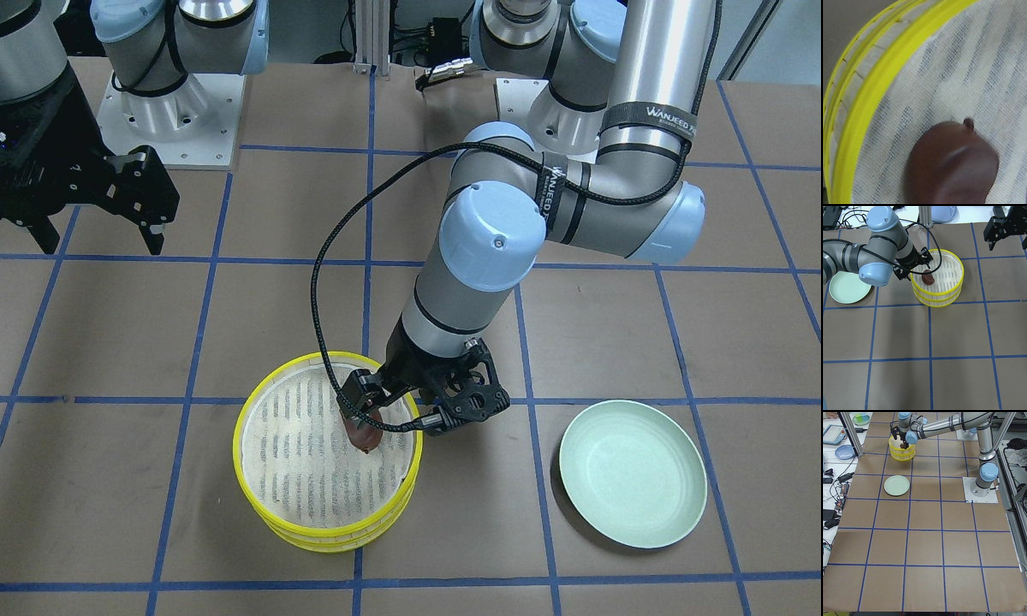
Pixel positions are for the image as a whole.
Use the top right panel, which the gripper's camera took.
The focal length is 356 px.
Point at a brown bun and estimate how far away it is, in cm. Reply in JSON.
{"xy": [951, 191], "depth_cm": 16.7}
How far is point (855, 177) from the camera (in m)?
0.182
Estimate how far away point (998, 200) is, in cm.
21.8
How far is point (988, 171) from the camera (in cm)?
17.4
